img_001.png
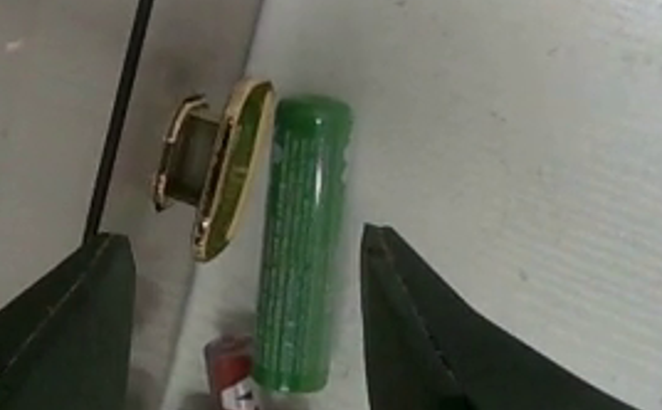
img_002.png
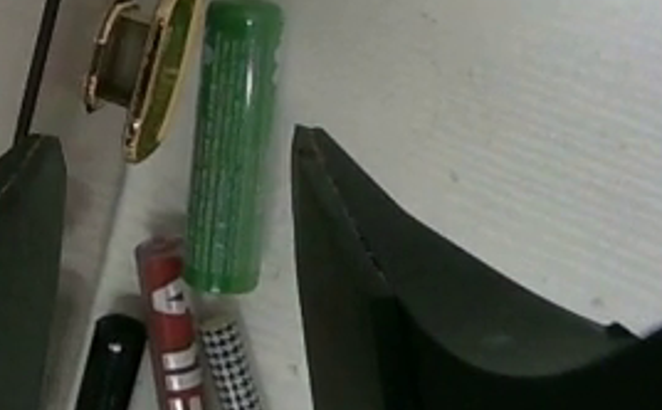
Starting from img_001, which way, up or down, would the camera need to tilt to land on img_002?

Down

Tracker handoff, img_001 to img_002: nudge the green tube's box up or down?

Up

